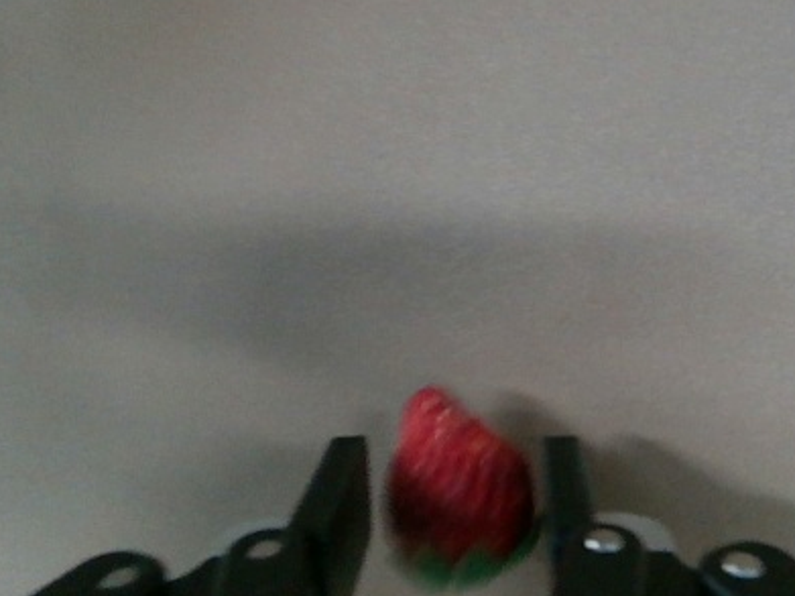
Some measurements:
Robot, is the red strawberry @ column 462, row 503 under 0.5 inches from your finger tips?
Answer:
nope
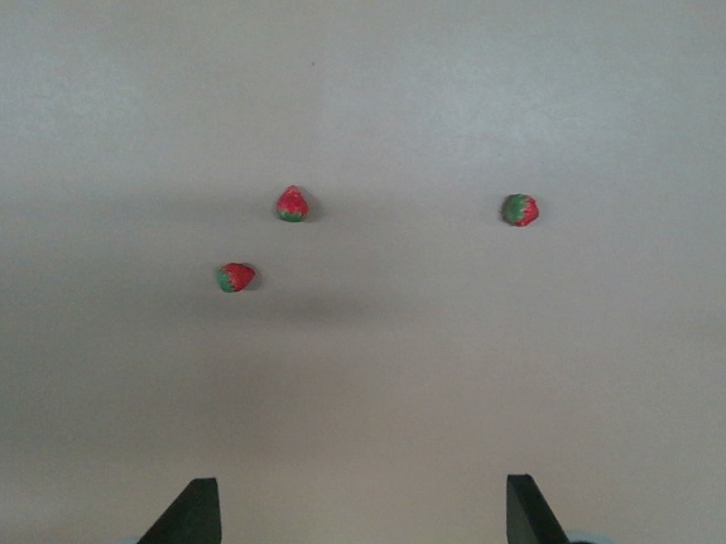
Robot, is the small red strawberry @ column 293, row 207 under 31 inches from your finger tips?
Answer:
yep
